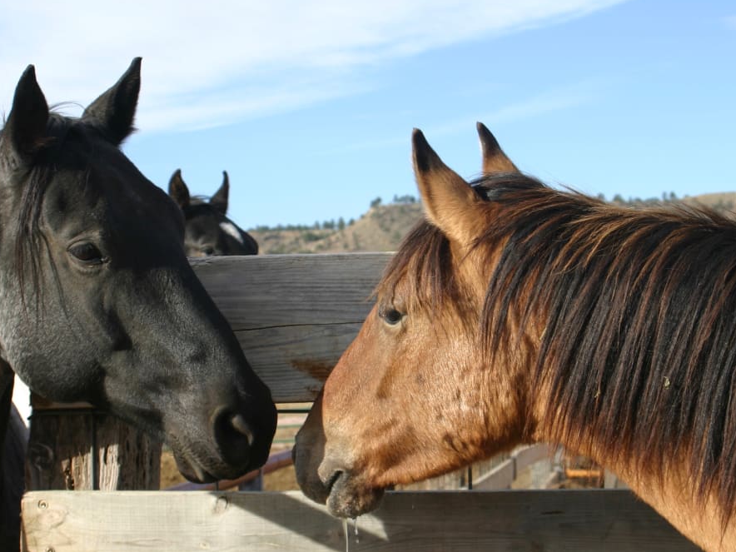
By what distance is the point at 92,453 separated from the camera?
3079mm

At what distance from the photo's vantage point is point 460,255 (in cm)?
228

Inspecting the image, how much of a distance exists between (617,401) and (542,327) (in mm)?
277

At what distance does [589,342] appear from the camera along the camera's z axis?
2.02 m

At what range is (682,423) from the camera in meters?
1.96

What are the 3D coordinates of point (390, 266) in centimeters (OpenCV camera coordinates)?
(7, -3, 242)

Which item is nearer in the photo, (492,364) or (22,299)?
(492,364)

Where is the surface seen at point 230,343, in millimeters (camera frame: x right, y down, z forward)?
(-461, 227, 2673)

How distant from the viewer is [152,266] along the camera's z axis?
2729 mm

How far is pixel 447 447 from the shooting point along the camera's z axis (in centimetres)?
232

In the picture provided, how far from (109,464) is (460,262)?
1.67 meters

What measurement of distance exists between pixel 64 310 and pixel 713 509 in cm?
211

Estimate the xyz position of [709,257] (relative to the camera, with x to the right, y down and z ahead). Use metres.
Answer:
(0.89, -0.05, 2.01)

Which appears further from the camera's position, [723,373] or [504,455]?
[504,455]

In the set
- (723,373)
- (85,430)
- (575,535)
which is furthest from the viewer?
(85,430)

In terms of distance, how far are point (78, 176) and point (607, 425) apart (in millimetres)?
1943

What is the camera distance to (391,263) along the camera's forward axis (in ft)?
7.96

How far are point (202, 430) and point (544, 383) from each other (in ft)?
3.73

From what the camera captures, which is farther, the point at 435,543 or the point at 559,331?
the point at 435,543

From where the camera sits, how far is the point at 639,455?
2.03 meters

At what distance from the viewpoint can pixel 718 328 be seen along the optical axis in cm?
192

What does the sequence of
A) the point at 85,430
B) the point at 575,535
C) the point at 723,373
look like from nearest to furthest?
the point at 723,373 → the point at 575,535 → the point at 85,430

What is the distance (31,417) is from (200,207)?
545 centimetres
